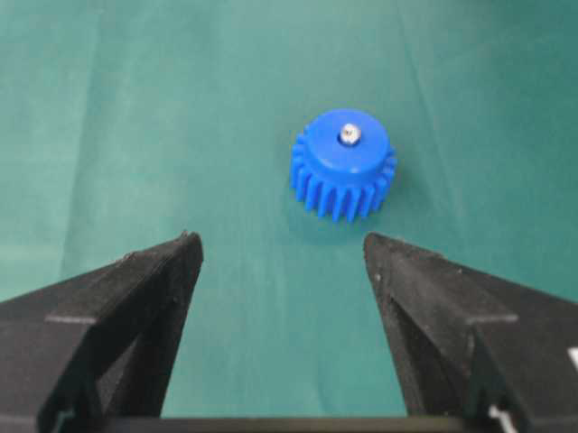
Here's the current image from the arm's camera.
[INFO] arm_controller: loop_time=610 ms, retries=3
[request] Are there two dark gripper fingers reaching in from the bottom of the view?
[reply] Yes, there are two.
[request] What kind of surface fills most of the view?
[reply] It is a flat, plain green surface with faint lines on it.
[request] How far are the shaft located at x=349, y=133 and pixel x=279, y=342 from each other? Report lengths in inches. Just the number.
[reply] 5
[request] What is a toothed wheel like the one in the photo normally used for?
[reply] It meshes with other toothed parts to pass on turning motion in a machine.
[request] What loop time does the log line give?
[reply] 610 ms
